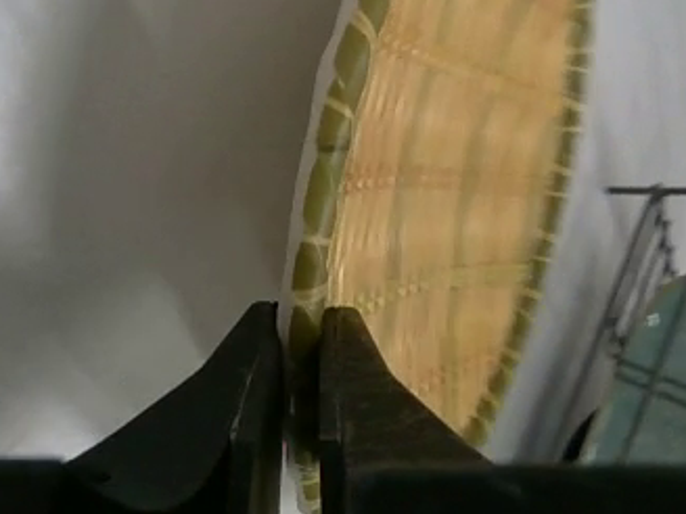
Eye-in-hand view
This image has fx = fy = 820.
What's the depth to pixel (38, 510)?
(A) 3.6 cm
(B) 5.9 cm
A
What's the distance from my viewpoint to pixel (279, 76)?
(A) 8.1 cm
(B) 16.3 cm
B
Which is nearest the camera out of pixel (327, 331) and pixel (517, 30)?
(A) pixel (327, 331)
(B) pixel (517, 30)
A
For this image, determine the depth of pixel (143, 109).
(A) 22.9 cm
(B) 13.6 cm
(C) 38.5 cm
(D) 8.1 cm
B
Distance of pixel (11, 159) from the lens?
(A) 7.2 cm
(B) 11.8 cm
B
Along the viewing direction, how far away is pixel (155, 74)?
(A) 13.6 cm
(B) 21.3 cm
(C) 8.7 cm
A
How far are pixel (143, 109) and pixel (327, 331) from each other?
(A) 2.4 cm
(B) 4.9 cm
(C) 1.2 cm
B
